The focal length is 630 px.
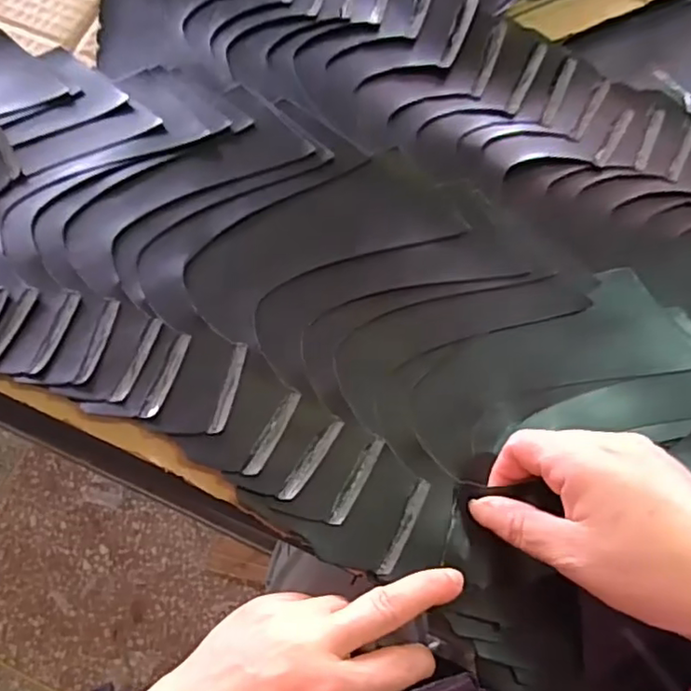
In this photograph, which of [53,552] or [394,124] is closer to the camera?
[394,124]

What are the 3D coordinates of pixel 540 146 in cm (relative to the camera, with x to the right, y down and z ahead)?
(10.2, -10.2, 38.3)

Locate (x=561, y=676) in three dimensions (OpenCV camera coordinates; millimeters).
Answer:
(93, 144, 264)

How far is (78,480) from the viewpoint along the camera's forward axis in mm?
974

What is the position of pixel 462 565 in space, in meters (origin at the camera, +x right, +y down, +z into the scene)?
(0.052, 0.099, 0.276)

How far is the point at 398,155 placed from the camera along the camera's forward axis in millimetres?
359

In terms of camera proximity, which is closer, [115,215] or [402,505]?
[402,505]

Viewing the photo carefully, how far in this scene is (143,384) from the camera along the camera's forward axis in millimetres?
293

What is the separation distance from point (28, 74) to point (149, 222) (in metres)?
0.120

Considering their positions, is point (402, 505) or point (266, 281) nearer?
point (402, 505)

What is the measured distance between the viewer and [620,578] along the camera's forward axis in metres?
0.230

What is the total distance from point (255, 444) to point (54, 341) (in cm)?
11.2

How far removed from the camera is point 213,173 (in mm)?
346

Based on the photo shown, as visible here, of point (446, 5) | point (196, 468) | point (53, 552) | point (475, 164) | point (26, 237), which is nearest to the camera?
point (196, 468)

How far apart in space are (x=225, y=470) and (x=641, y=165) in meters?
0.279

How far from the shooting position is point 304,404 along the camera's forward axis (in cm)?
30.0

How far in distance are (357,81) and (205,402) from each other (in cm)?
20.6

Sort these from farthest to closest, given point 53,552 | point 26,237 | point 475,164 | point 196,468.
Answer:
point 53,552, point 475,164, point 26,237, point 196,468

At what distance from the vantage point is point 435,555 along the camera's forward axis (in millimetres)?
276

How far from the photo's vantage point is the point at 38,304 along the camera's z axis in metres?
0.304

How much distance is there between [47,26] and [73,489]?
772mm

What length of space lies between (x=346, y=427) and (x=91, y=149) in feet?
0.676

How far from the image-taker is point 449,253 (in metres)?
0.342
